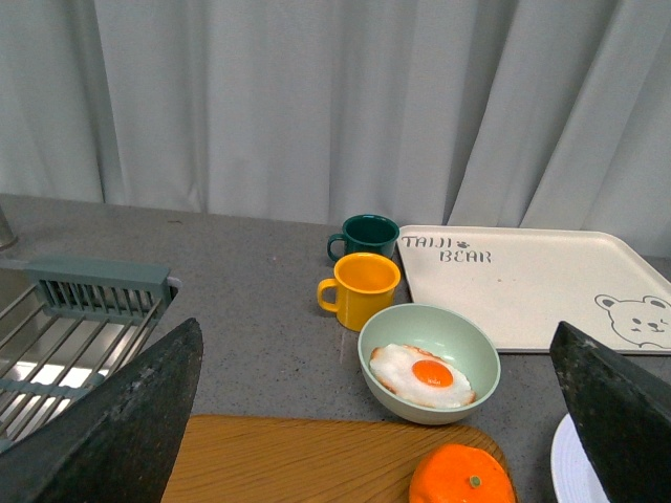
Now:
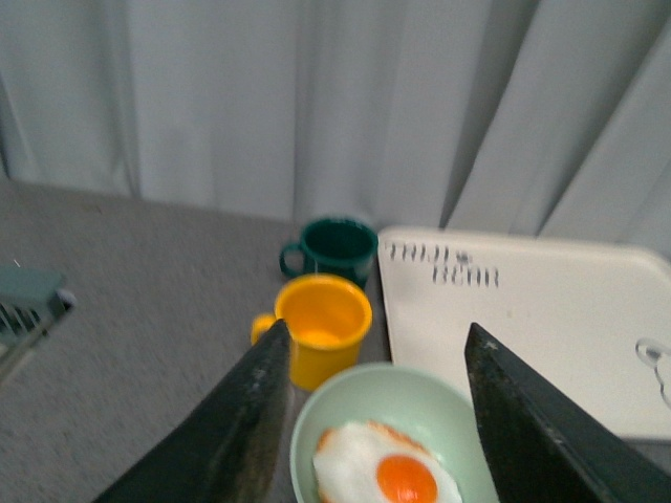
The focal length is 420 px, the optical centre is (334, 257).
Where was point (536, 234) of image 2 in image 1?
[519, 223]
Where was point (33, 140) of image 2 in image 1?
[130, 172]
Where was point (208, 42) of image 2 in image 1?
[267, 94]
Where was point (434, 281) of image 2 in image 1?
[441, 261]
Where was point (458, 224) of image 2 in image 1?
[457, 219]
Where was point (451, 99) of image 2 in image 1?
[445, 125]
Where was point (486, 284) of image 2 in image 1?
[481, 261]
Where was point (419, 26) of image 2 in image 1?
[419, 76]
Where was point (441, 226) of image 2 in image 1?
[444, 222]
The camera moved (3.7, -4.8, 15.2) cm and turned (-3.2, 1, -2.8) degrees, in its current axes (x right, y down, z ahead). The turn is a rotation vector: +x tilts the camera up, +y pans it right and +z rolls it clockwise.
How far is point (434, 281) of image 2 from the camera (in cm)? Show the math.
Same point in image 1: (441, 261)
Lens distortion: small
Corrected for the turn = (441, 261) rotated by (3.2, -1, 2.8) degrees = (434, 243)
Disparity in y = 243 - 281 = -38 px
Pixels from centre = 243 - 257 = -14 px
Depth = (focal length * move down - pixels from centre * move ahead) / disparity = (420 * (-4.8) - (-14) * 15.2) / (-38) = (-2016 - (-212.8)) / (-38) = -1803.2 / (-38) = 47.5 cm
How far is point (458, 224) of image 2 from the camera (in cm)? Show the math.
Same point in image 1: (457, 219)
Lens distortion: small
Corrected for the turn = (457, 219) rotated by (3.2, -1, 2.8) degrees = (452, 201)
Disparity in y = 201 - 224 = -23 px
Pixels from centre = 201 - 257 = -56 px
Depth = (focal length * move down - pixels from centre * move ahead) / disparity = (420 * (-4.8) - (-56) * 15.2) / (-23) = (-2016 - (-851.2)) / (-23) = -1164.8 / (-23) = 50.6 cm
